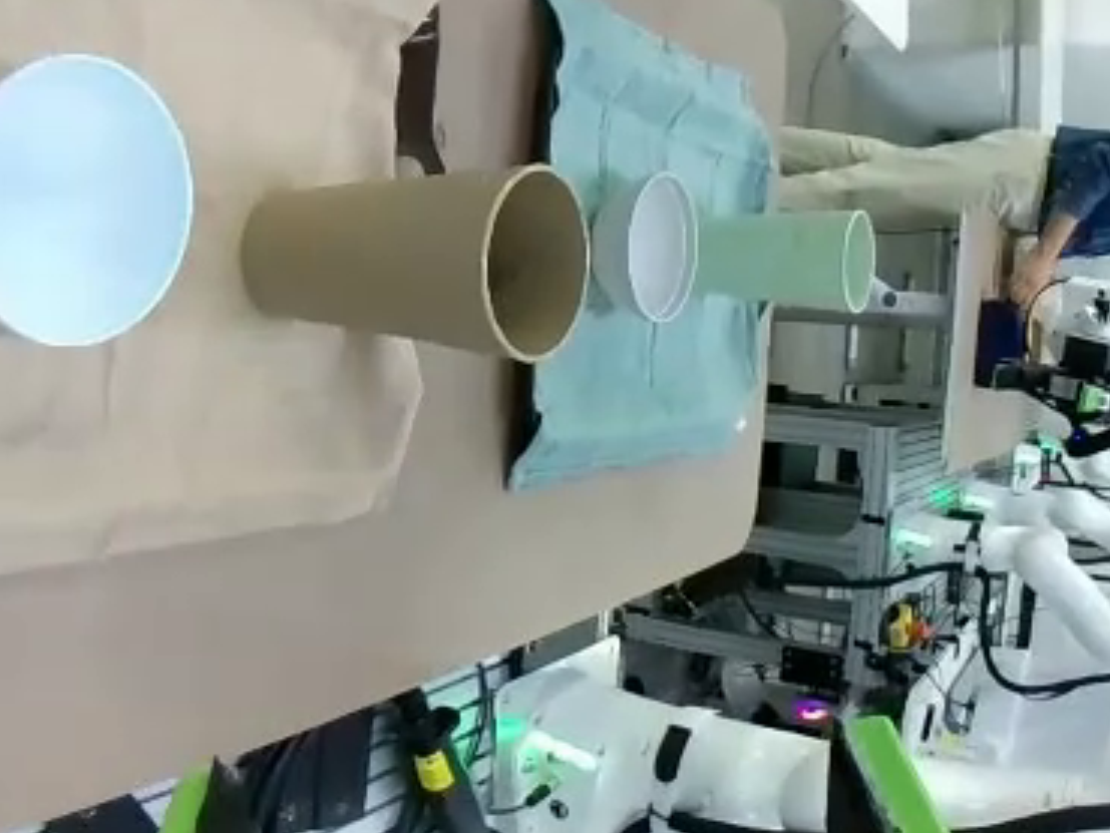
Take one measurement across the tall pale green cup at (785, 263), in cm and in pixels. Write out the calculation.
Physical size ≈ 7.6 cm
Edges: (785, 215), (785, 305)
Size in the image = 305 − 215 = 90 px
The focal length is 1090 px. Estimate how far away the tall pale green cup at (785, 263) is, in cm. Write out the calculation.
Depth = focal length × physical size / size in the image = 1090 × 7.6 / 90 = 92.0 cm
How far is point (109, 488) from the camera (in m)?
0.46
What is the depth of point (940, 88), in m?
4.07
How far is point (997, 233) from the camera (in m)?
2.55
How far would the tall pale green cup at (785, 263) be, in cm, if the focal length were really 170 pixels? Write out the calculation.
Depth = focal length × physical size / size in the image = 170 × 7.6 / 90 = 14.4 cm
